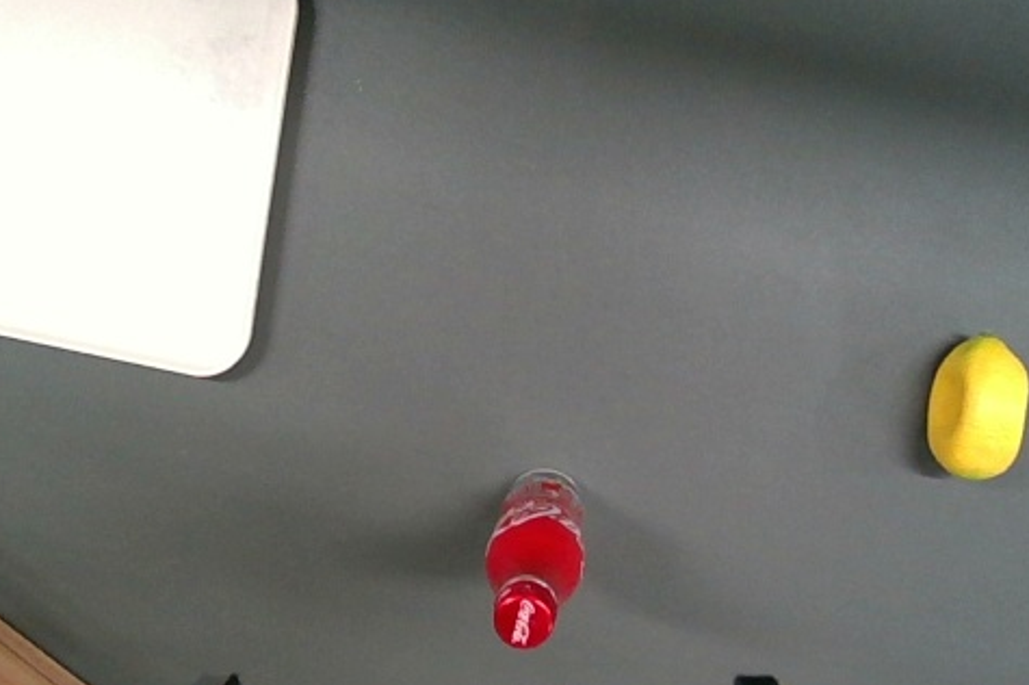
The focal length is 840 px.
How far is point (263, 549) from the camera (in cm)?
57.2
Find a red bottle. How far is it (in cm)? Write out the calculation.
Pixel: (536, 558)
Edge pixels: (486, 560), (583, 560)
Size in pixels = 583 − 486 = 97 px
Real size ≈ 5.1 cm
Distance from the camera = focal length × real size / size in pixels = 840 × 5.1 / 97 = 44.2 cm
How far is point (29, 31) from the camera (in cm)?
52.8
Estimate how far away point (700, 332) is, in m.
0.53
